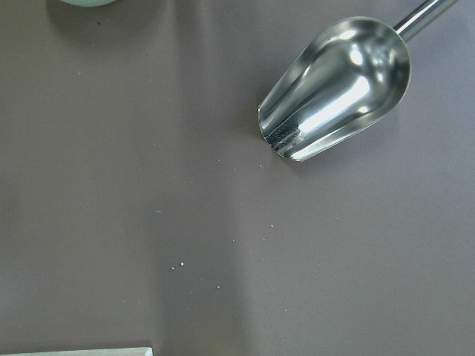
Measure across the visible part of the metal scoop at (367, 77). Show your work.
Actual size ≈ 9.4 cm
Opposite edges: (322, 32), (395, 105)
Size in pixels = √((395 - 322)² + (105 - 32)²) = 103 px
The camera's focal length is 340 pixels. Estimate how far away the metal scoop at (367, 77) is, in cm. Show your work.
Depth = focal length × actual size / size in pixels = 340 × 9.4 / 103 = 31.0 cm
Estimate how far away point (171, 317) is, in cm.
36.0
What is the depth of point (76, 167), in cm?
37.2
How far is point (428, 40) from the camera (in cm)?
34.3
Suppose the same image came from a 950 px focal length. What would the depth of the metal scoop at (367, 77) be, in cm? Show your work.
Depth = focal length × actual size / size in pixels = 950 × 9.4 / 103 = 86.7 cm
